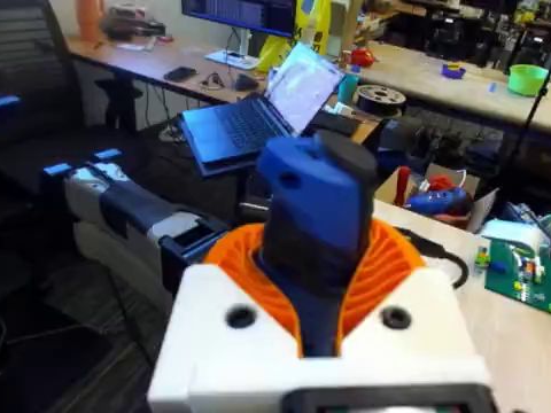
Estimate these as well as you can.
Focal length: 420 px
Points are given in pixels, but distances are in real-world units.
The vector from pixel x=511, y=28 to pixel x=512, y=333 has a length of 17 ft.
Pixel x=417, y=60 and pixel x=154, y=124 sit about 6 ft from each other.
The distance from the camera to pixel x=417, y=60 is 8 ft.
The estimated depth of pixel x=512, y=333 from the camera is 2 ft.
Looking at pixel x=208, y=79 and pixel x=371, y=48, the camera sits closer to pixel x=208, y=79.
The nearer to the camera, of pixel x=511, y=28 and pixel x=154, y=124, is pixel x=154, y=124.
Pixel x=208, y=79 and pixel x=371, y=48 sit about 5 ft from each other.
